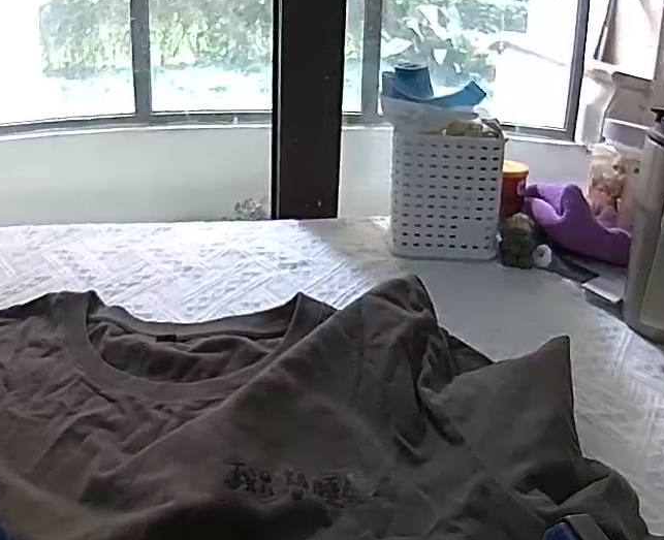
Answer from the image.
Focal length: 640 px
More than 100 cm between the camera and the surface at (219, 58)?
Yes.
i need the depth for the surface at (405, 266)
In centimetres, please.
Maybe 55.9 cm.
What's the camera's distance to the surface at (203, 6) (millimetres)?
About 1938 mm.
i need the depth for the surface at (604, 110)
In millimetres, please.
It's about 2074 mm away.
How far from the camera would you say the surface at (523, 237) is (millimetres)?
Roughly 553 mm.
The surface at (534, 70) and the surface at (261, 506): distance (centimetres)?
I'd say 219.9 cm.
